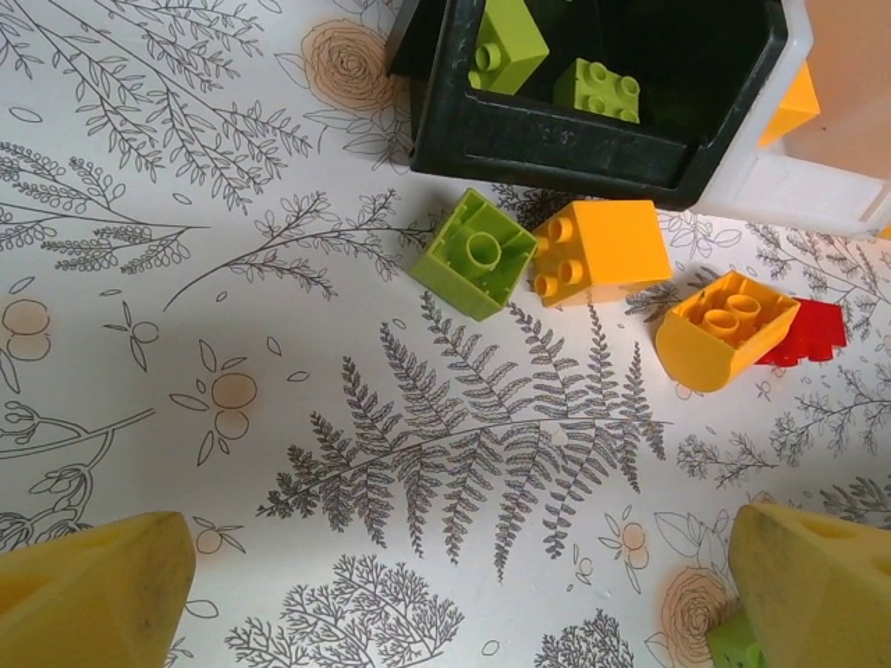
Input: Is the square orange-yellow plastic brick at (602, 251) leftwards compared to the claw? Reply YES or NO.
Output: NO
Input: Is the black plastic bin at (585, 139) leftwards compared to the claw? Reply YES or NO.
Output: NO
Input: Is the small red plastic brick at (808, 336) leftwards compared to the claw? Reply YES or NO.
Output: NO
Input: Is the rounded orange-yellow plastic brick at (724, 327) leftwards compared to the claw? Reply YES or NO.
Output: NO
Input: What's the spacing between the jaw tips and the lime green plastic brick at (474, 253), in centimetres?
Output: 11.7 centimetres
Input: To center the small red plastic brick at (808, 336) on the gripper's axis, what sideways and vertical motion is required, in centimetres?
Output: right 15.0 centimetres, down 2.8 centimetres
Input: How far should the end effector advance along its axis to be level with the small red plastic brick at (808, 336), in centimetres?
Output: 13.6 centimetres
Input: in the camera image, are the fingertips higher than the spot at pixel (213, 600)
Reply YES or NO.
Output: YES
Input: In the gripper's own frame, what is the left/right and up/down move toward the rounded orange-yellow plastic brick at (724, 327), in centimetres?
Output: right 11.0 centimetres, down 2.2 centimetres
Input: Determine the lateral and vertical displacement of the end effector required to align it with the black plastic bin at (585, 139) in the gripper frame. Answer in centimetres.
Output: right 4.5 centimetres, up 5.1 centimetres
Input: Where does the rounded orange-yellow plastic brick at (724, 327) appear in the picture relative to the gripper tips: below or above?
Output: above
